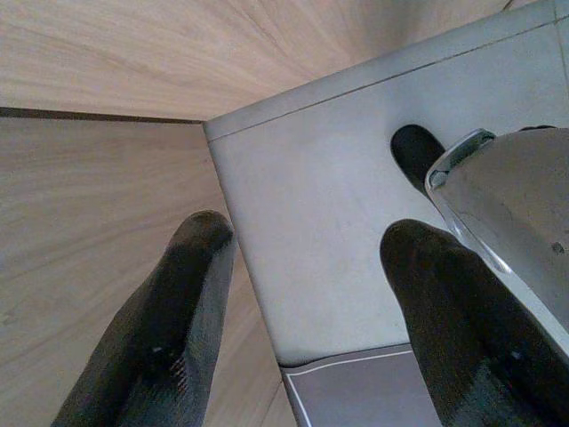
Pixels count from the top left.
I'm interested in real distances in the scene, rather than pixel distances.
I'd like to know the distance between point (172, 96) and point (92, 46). around 0.187 meters
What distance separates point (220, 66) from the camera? around 0.369 meters
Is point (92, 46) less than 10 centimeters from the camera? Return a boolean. false
